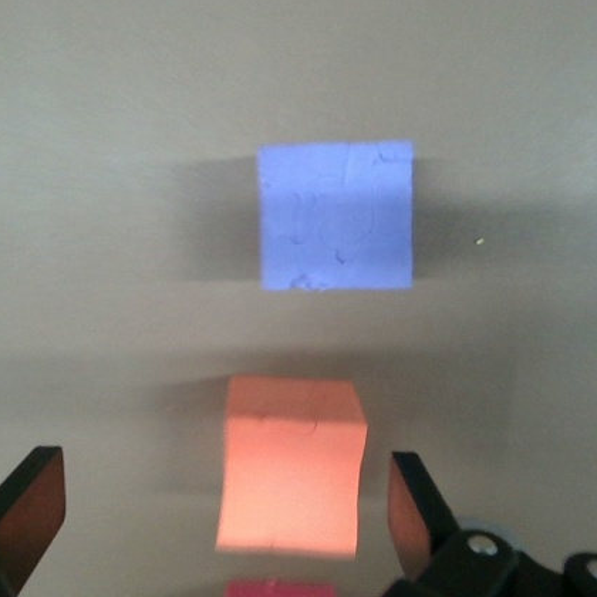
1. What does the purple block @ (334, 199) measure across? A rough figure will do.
about 62 mm
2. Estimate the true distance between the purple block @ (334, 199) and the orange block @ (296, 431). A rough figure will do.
about 99 mm
